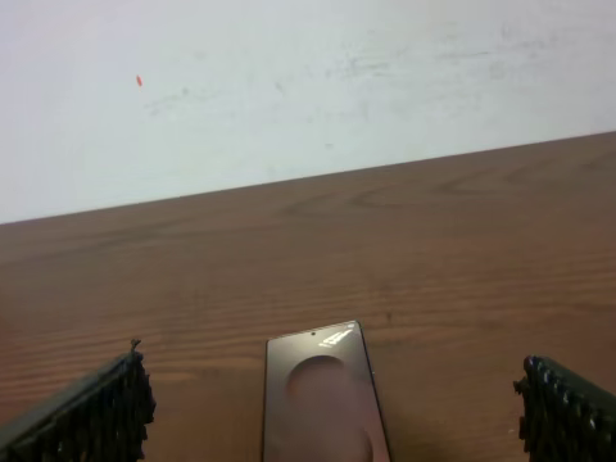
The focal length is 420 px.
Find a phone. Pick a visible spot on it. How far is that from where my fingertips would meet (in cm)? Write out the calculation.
Where the fingertips would meet: pixel (343, 379), depth ≈ 9.5 cm
Phone: pixel (322, 410), depth ≈ 28.0 cm
Forward = object depth − fingertip depth = 28.0 − 9.5 = 18.5 cm
Right of the fingertips ≈ -1.6 cm
Down from the fingertips ≈ 8.6 cm
Total distance = √(forward² + right² + down²) = √(18.5² + (-1.6)² + 8.6²) = 20.5 cm
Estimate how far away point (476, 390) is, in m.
0.279
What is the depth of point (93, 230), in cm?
54.9
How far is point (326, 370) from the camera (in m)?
0.309
